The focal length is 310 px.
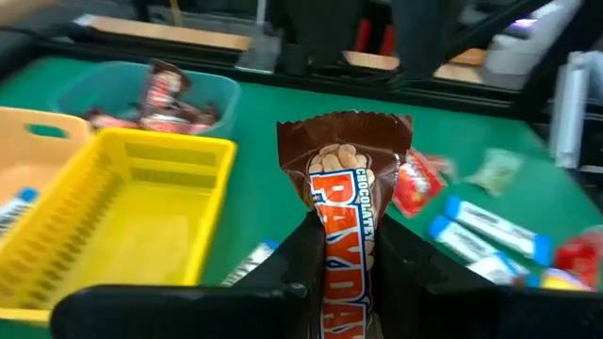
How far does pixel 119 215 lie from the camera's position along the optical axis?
0.26m

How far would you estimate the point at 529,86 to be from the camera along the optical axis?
444 millimetres

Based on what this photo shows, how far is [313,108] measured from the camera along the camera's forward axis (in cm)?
41.8

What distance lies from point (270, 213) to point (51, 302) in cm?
16.7

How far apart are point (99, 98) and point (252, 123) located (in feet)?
0.54

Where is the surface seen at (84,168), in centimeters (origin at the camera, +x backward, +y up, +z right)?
(-23.0, 0.4, -16.8)

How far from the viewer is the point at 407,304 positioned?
0.06 metres

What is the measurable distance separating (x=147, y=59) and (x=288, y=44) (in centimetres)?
20.6

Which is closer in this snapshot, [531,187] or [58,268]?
[58,268]

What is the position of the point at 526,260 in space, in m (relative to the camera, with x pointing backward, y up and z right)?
(-0.276, -0.080, 0.203)

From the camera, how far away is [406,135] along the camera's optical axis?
3.88 inches

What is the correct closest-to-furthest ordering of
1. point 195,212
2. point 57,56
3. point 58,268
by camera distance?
point 58,268 → point 195,212 → point 57,56

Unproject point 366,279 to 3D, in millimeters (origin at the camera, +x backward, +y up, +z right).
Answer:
(-85, -30, 18)

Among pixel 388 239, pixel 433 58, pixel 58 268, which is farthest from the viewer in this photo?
pixel 58 268

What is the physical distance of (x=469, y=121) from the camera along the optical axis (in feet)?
1.46

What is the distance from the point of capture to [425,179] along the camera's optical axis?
314 mm

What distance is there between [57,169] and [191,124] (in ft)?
0.41

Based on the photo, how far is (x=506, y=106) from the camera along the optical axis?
465 millimetres

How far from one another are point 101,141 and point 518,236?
0.38 metres

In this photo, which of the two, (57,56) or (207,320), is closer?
(207,320)

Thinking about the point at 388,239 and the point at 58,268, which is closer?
the point at 388,239

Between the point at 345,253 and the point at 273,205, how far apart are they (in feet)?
0.68

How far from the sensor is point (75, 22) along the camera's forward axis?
0.49 metres
